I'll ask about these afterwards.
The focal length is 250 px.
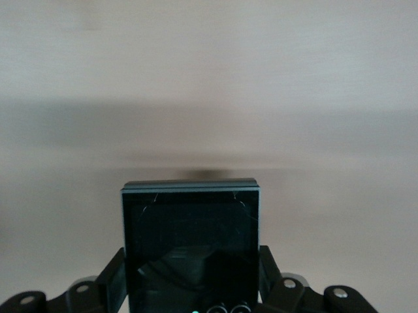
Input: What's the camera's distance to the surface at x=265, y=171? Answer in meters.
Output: 0.183
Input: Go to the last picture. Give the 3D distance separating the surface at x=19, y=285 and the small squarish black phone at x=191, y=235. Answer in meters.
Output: 0.166
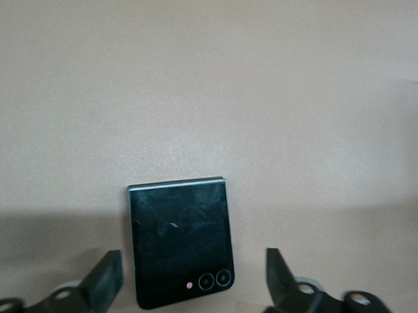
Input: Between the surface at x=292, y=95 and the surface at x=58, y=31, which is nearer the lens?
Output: surface at x=58, y=31
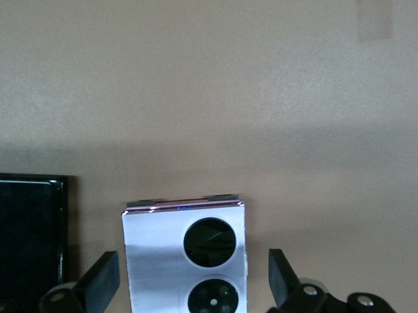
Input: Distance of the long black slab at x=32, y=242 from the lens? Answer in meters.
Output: 0.149
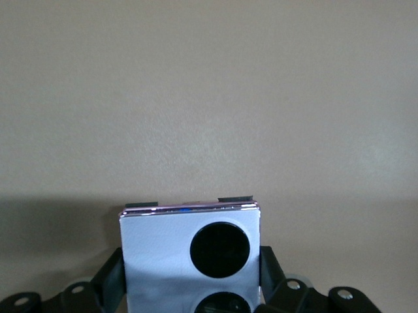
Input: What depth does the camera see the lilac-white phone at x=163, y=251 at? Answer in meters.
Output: 0.132
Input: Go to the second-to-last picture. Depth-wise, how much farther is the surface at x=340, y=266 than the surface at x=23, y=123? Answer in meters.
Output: 0.030
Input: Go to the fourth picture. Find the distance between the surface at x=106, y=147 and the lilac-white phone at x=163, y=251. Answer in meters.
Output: 0.075
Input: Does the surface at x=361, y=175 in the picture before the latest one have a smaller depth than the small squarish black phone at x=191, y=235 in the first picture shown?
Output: no
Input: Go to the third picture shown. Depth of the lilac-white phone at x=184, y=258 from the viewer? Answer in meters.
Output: 0.154
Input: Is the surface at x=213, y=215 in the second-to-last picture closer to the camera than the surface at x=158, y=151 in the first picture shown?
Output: yes
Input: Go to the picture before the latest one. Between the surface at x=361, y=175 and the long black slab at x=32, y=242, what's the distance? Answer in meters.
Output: 0.214
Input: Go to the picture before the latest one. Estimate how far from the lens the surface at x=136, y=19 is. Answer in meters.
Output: 0.148
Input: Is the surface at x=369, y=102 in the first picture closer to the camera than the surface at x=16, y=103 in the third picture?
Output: no
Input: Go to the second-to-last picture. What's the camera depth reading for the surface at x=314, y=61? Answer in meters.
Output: 0.161
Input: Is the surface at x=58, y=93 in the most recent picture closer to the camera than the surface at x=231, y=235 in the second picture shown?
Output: yes
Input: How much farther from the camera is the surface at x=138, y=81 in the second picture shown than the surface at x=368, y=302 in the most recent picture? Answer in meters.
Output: 0.103
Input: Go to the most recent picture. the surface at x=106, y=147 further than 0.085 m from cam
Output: yes
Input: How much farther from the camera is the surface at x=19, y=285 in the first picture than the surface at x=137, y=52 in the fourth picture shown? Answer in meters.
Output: 0.027
